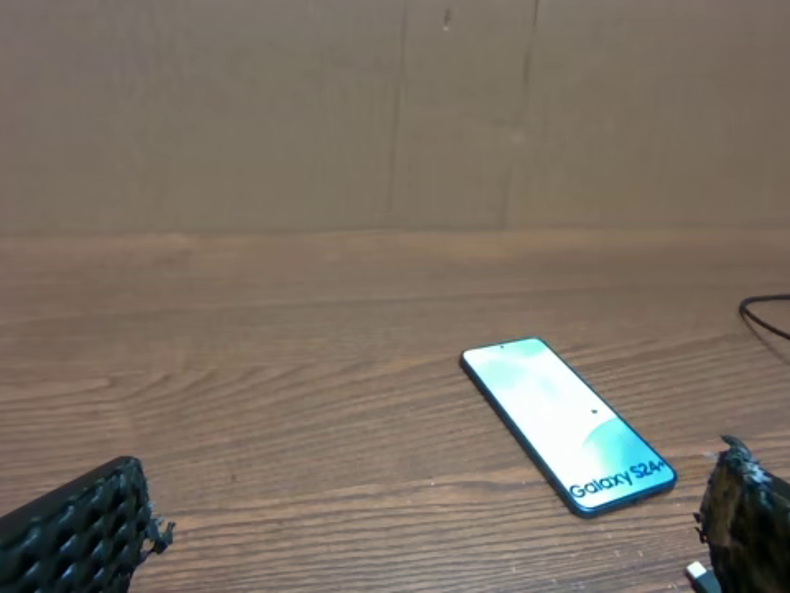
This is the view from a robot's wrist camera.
Along its longest axis, the phone @ (604, 470) measures 15.5 cm.
